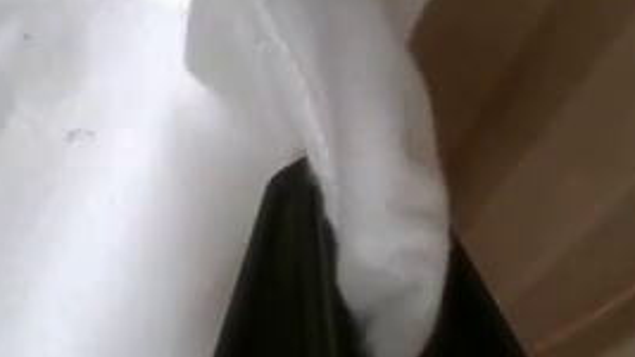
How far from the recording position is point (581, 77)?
699 millimetres

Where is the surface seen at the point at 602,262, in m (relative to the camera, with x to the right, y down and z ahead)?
(0.300, 0.090, 0.818)

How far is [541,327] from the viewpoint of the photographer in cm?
95.7

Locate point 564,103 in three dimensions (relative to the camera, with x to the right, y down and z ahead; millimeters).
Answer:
(229, -69, 726)

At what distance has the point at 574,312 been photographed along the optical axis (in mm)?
898

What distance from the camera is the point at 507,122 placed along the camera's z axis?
78.5 cm

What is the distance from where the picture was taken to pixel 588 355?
915 mm

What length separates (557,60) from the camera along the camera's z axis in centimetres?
70.5

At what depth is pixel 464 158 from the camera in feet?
2.829

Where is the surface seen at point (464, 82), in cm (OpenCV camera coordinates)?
(14.9, -9.7, 79.1)

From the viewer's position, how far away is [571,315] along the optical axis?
2.959 ft

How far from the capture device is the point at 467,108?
81.2 cm
